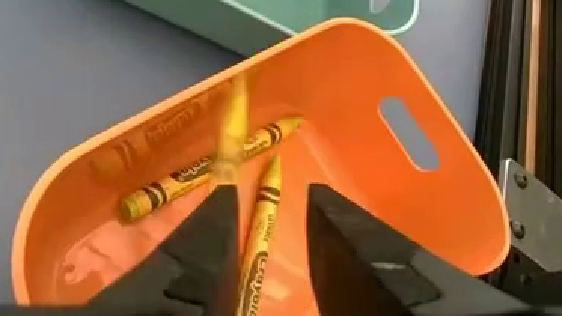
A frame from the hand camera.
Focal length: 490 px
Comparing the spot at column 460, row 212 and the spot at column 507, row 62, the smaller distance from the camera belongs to the spot at column 460, row 212.
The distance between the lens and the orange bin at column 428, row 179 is 21 centimetres.
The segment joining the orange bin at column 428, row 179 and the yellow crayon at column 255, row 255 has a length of 8 centimetres.
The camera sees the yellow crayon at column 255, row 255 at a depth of 18 centimetres.
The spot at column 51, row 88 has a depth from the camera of 17 centimetres.
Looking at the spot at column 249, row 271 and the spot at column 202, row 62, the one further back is the spot at column 202, row 62.
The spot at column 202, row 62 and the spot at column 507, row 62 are 22 centimetres apart.
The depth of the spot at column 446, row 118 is 19 centimetres.
